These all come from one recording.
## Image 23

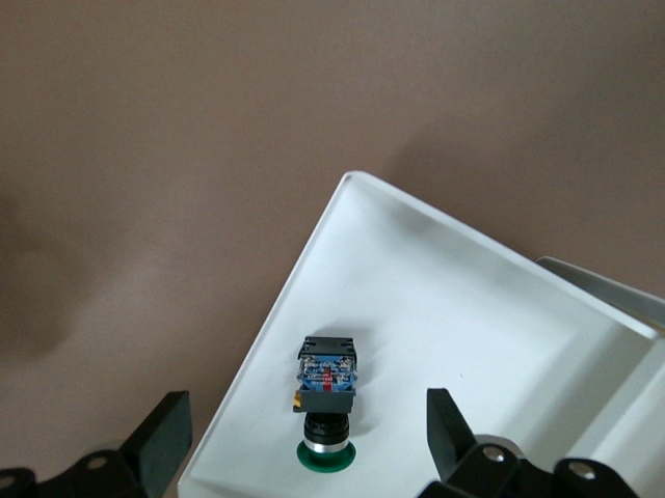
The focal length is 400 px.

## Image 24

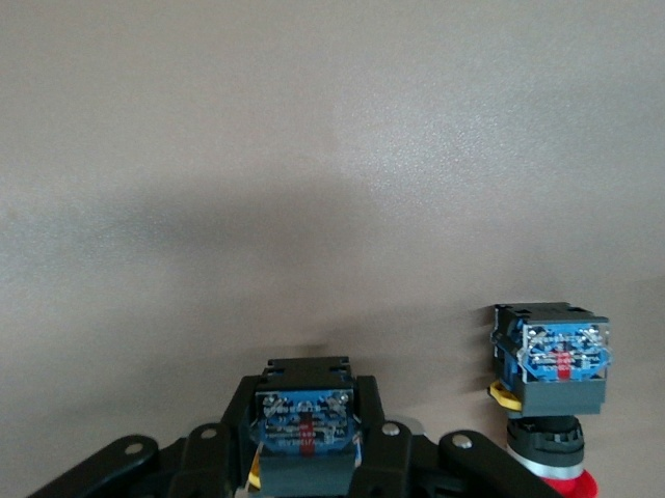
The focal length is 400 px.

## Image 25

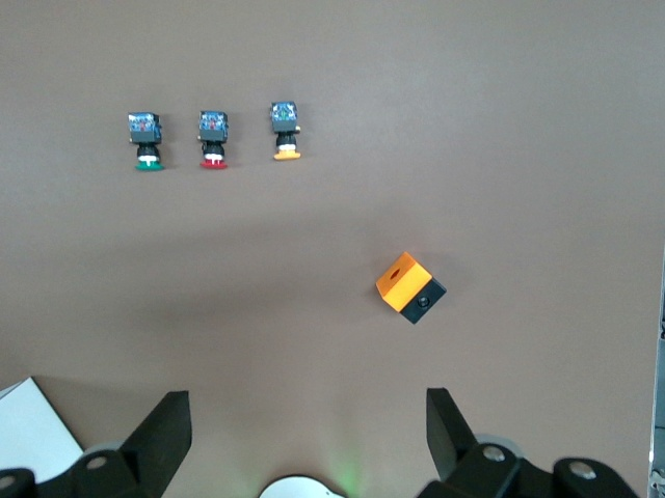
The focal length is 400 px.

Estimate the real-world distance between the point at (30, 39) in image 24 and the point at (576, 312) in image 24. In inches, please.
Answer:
9.7 in
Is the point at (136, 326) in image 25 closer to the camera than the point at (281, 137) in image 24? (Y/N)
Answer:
N
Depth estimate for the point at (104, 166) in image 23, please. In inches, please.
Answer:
13.0 in
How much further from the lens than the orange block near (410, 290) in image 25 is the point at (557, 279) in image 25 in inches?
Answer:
3.5 in
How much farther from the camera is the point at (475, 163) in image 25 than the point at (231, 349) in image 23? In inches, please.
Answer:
10.2 in
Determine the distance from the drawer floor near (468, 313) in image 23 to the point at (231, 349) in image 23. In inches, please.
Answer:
8.2 in
